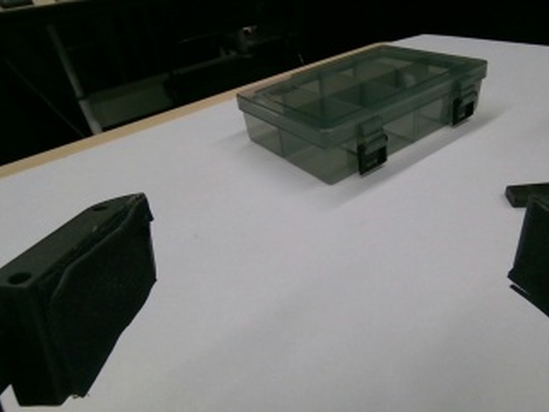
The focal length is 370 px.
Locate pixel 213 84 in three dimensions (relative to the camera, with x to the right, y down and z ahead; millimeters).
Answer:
(-210, -424, 1327)

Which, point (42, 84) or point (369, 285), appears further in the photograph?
point (42, 84)

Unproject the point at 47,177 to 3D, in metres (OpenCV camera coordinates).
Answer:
(-0.215, -0.027, 0.373)

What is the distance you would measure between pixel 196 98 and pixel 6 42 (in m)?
0.839

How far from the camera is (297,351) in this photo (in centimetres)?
17.2

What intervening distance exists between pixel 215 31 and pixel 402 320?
1207mm

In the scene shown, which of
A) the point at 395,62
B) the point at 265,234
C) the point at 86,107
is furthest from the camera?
the point at 86,107

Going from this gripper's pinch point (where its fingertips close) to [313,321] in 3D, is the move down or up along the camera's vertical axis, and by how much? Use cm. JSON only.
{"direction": "down", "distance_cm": 5.6}

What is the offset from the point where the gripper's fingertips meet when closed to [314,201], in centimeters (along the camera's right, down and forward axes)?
(1.0, -0.5, 15.9)

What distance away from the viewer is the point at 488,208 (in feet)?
0.760

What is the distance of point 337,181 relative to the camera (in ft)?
0.929

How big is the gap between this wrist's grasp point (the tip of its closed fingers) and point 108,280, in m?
0.063

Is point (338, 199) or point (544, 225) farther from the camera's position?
point (338, 199)

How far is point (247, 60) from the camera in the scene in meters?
1.522

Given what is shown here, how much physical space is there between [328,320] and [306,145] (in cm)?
14.5

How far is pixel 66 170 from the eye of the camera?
1.246ft

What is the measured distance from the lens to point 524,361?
0.485ft

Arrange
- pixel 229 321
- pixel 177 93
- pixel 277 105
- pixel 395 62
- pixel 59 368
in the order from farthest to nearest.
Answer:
pixel 177 93 > pixel 395 62 > pixel 277 105 > pixel 229 321 > pixel 59 368

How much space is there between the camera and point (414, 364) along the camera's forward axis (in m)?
0.156

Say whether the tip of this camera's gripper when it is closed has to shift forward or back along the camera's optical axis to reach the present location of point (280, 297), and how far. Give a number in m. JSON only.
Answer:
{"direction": "forward", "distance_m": 0.090}

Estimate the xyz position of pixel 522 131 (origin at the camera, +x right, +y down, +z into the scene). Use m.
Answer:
(0.217, -0.066, 0.307)

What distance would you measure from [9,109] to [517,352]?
1636mm

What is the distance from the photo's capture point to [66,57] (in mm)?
1454

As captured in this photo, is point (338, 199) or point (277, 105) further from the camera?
point (277, 105)

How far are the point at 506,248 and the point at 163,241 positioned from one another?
0.215 meters

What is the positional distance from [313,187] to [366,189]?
40 mm

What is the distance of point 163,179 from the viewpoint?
333 millimetres
